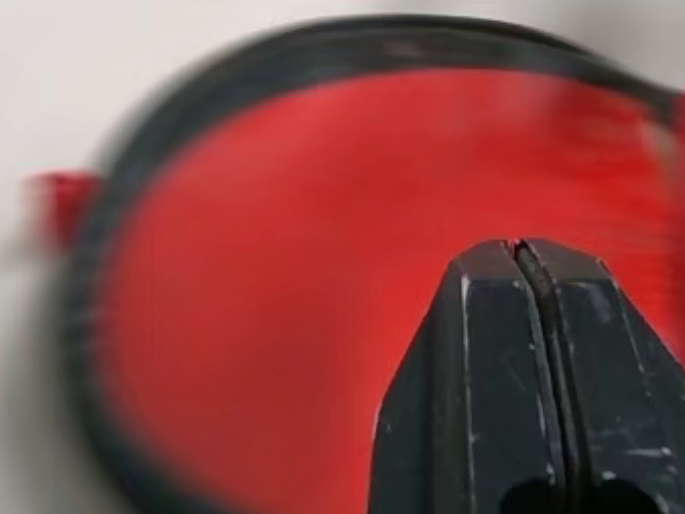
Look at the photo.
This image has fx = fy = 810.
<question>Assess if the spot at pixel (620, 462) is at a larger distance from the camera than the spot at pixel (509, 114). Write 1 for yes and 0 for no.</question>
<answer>0</answer>
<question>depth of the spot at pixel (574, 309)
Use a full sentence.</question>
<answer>Looking through the camera, the spot at pixel (574, 309) is about 0.073 m away.</answer>
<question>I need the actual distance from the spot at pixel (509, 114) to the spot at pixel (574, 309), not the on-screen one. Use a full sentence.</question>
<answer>The straight-line distance between the spot at pixel (509, 114) and the spot at pixel (574, 309) is 0.143 m.</answer>
